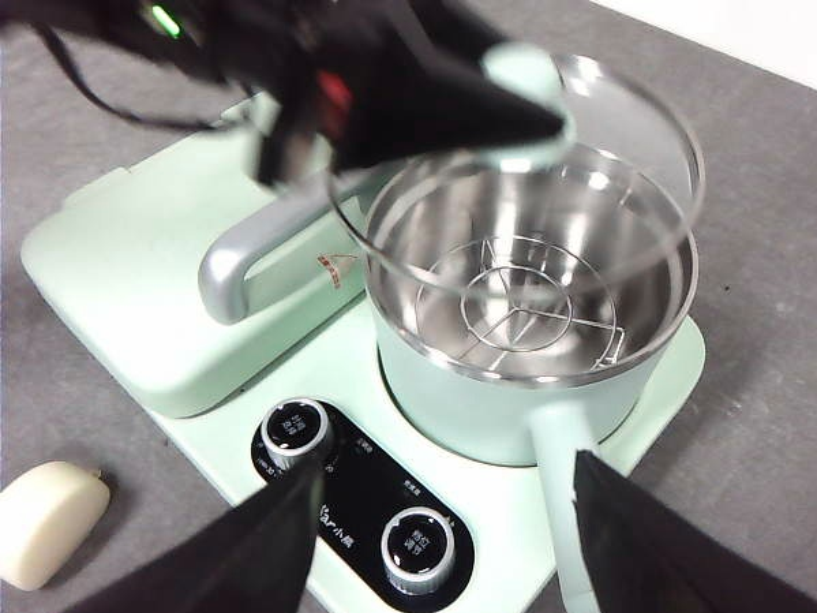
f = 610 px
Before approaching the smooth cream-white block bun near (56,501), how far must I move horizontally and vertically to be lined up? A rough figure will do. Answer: Slide 21 centimetres left and 13 centimetres down.
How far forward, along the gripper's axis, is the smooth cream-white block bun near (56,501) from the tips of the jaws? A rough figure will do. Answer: 16 centimetres ahead.
